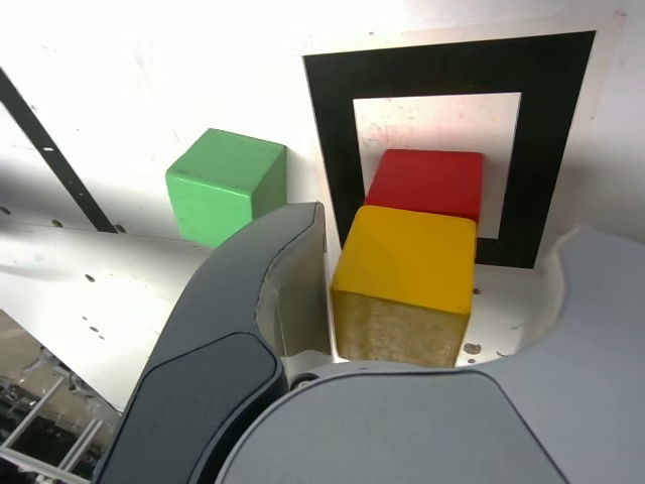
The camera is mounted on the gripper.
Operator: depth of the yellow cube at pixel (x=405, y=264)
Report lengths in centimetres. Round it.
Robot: 12 centimeters.
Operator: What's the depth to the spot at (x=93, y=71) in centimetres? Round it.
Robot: 19 centimeters.
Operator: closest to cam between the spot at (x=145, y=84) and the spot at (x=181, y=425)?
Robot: The spot at (x=181, y=425).
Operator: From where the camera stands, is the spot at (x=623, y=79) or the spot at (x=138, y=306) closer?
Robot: The spot at (x=623, y=79).
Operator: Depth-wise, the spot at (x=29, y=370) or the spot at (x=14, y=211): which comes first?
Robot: The spot at (x=14, y=211).
